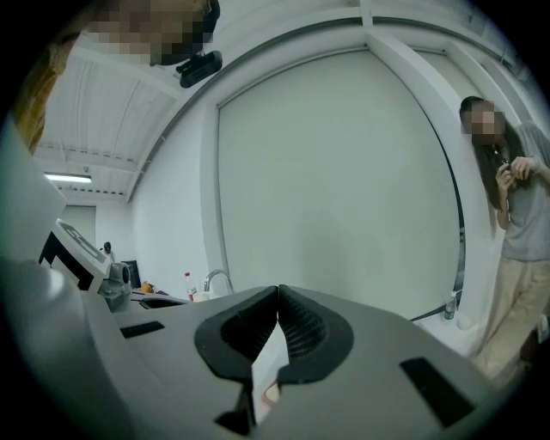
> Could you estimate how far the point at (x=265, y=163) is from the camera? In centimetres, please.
89.7 cm
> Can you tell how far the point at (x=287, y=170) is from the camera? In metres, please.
0.827 m
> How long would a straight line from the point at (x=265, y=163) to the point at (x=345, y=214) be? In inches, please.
25.2 in
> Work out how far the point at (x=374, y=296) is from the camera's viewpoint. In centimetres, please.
58.9 cm
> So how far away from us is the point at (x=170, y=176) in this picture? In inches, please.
48.2 in
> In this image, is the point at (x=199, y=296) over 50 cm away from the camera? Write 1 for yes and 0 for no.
1
